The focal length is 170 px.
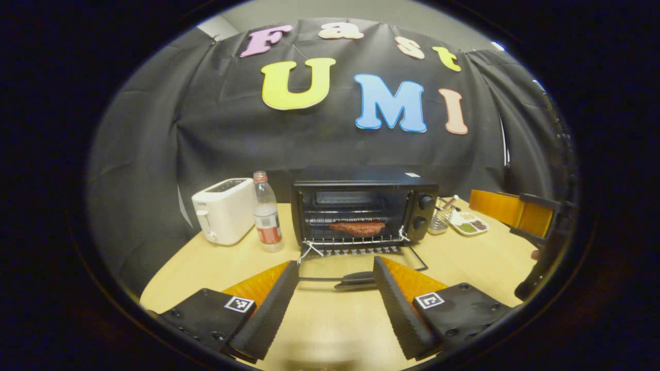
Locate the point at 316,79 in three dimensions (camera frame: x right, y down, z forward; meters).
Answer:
(-0.065, -0.566, 0.593)

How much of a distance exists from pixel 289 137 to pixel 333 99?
0.893 ft

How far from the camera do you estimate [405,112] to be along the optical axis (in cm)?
65.0

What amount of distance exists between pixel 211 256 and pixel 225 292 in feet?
1.355

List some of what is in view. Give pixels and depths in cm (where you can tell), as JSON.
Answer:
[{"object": "clear bottle", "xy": [266, 214]}, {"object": "black electric oven", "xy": [361, 203]}, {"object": "white toaster", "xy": [222, 210], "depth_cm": 37.6}, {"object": "door handle", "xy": [355, 281], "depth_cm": 28.1}]

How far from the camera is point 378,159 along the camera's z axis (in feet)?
2.322

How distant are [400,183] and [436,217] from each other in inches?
8.51

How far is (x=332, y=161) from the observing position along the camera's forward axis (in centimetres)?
70.1

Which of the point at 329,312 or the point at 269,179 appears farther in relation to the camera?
the point at 269,179

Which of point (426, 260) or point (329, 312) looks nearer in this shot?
point (329, 312)

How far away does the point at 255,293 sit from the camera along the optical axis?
0.079m

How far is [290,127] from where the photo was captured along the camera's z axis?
2.125 ft

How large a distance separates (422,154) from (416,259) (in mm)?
580

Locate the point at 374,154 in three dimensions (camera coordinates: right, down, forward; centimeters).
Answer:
(19.5, -17.0, 70.2)

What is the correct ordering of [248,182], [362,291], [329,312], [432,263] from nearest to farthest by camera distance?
1. [329,312]
2. [362,291]
3. [432,263]
4. [248,182]

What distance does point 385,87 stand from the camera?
2.023ft

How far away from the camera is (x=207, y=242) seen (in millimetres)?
404

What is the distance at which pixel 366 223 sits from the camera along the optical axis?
40.6 cm
